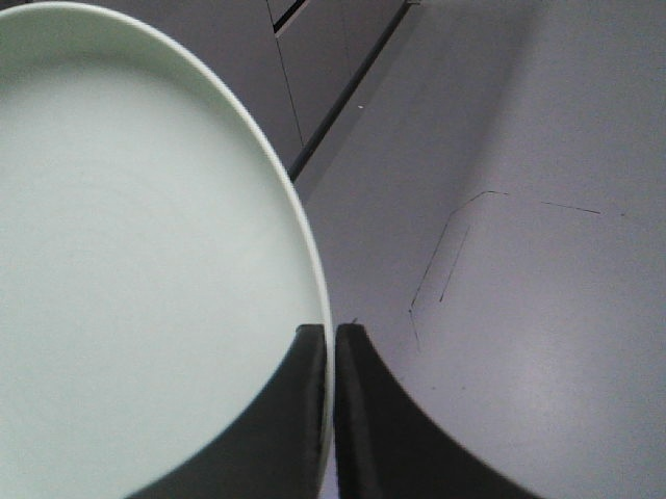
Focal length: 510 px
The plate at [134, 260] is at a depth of 6.8 inches.
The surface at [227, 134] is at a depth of 6.6 inches.
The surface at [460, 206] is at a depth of 56.4 inches.
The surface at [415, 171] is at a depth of 62.1 inches.
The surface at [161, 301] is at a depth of 6.7 inches.
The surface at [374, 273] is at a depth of 51.9 inches.
